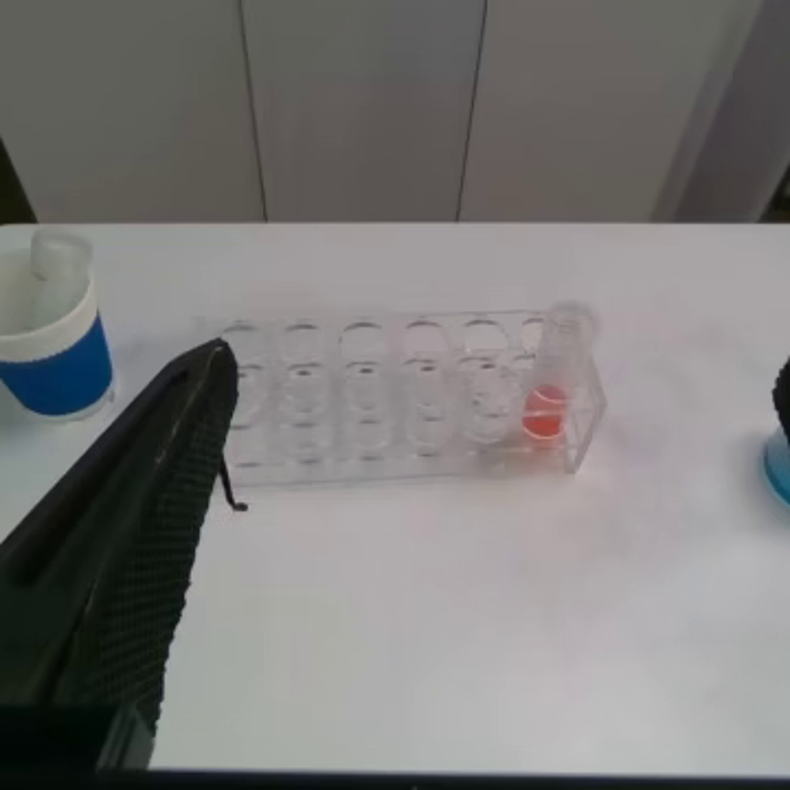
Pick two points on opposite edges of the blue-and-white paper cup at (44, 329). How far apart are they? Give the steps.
True size ≈ 10.5 cm
Opposite edges: (10, 254), (83, 415)
Size in the image = sqrt((83 - 10)^2 + (415 - 254)^2) = 177 px
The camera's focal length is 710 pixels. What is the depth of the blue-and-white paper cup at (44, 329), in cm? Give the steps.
Depth = focal length * true size / size in the image = 710 * 10.5 / 177 = 42.1 cm
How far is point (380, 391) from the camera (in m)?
0.41
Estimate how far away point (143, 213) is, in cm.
133.1
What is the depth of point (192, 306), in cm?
52.0
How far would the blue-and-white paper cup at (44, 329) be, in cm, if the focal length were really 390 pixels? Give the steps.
Depth = focal length * true size / size in the image = 390 * 10.5 / 177 = 23.1 cm
